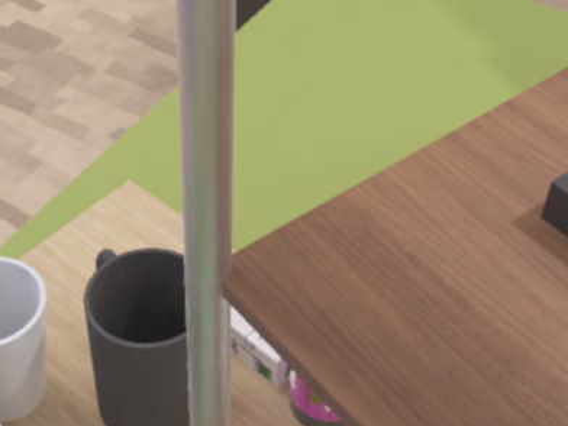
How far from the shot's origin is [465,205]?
0.43 m

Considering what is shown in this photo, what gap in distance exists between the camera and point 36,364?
0.66 metres

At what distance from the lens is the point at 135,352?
23.82 inches

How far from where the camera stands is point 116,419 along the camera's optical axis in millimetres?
667

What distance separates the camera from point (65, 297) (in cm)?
76.4

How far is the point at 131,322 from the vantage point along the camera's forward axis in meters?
0.70

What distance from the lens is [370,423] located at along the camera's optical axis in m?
0.35

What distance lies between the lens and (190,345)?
0.43 meters

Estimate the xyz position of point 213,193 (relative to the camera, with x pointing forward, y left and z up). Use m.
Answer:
(0.358, 0.025, 0.007)

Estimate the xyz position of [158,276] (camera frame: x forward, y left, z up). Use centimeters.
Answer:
(67.1, 8.2, -4.1)

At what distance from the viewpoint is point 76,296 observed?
2.510 feet
